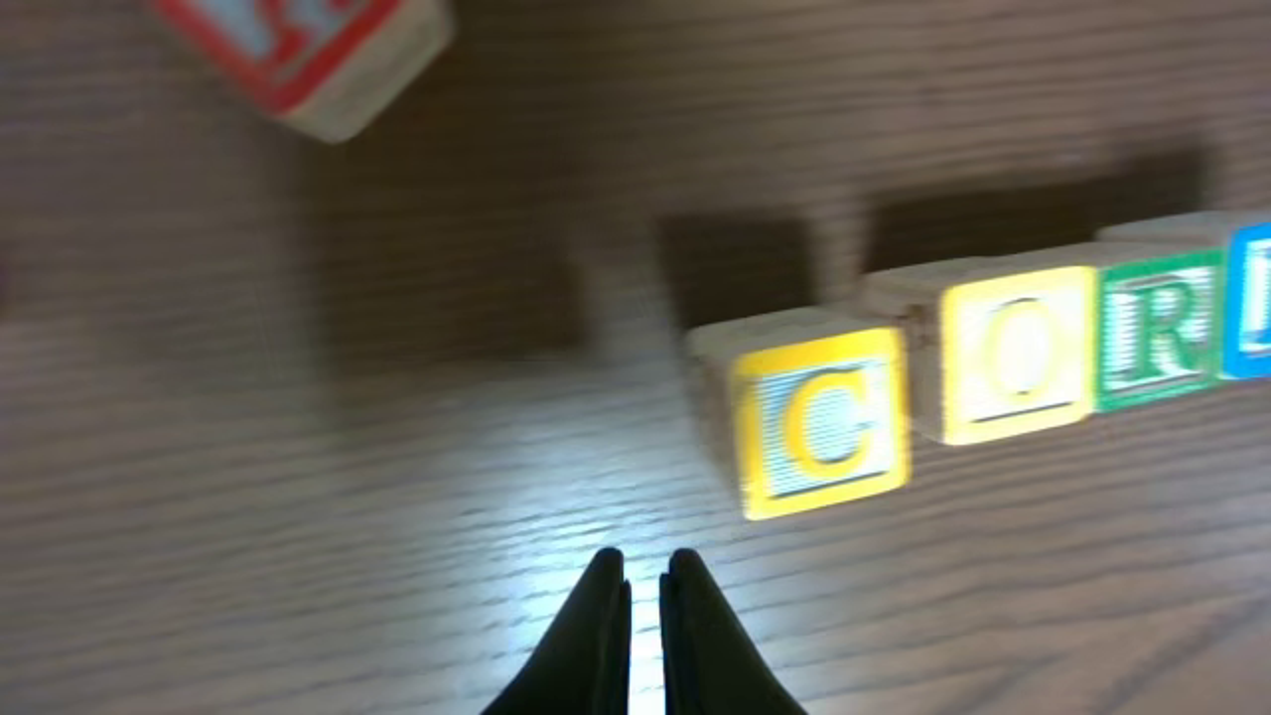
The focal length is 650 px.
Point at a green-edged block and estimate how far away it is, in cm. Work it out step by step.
Location: (1158, 354)
Opposite edges: (1160, 259), (1160, 398)
Size in pixels = 398 - 259 = 139 px
True size: about 2.7 cm
Depth = focal length * true size / size in pixels = 650 * 2.7 / 139 = 12.6 cm
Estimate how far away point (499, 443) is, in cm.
13.1
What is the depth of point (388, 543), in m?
0.131
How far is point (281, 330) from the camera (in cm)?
11.9
